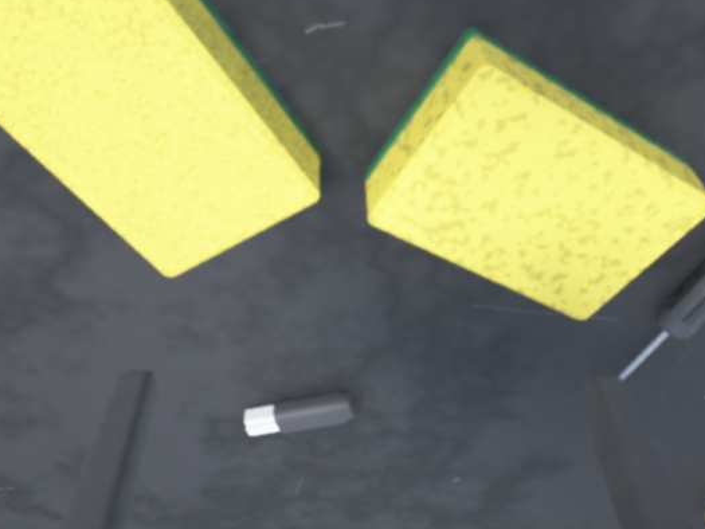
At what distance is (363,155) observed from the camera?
24.0 cm

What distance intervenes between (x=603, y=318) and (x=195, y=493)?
0.789ft

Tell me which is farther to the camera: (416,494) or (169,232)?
(416,494)

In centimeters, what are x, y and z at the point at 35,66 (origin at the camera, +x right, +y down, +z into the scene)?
(-8.5, -5.3, 18.4)

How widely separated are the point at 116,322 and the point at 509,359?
0.578ft

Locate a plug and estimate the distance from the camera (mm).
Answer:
[301,414], 319 mm

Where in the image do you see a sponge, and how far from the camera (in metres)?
(529,181), 0.214 metres

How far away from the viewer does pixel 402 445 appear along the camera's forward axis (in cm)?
35.7

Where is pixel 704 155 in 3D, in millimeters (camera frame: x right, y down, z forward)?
(125, -39, 244)

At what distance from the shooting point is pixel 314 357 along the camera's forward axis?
31.0 centimetres

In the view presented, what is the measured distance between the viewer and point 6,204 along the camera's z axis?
9.83 inches

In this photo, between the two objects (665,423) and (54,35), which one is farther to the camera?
(665,423)

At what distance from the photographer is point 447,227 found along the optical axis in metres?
0.225

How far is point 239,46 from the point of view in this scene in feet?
0.686

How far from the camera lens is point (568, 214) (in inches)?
8.79

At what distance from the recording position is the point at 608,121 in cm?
22.1

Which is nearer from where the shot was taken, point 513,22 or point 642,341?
point 513,22

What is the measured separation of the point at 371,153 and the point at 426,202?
3.3 centimetres

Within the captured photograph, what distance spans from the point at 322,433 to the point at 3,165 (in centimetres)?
19.5
